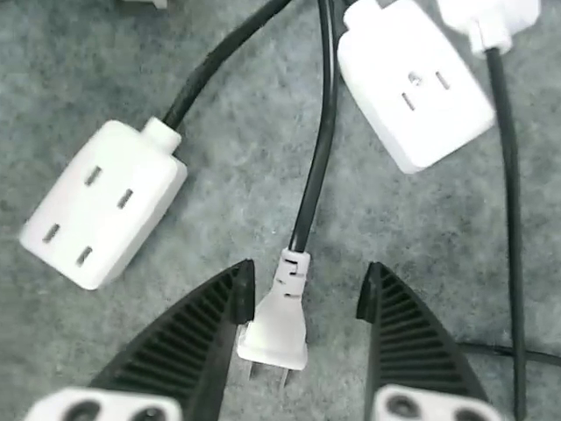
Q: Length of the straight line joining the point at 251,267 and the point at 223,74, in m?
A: 0.069 metres.
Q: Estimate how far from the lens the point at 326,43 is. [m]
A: 0.136 metres.
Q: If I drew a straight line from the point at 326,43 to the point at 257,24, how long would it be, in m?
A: 0.024 metres.
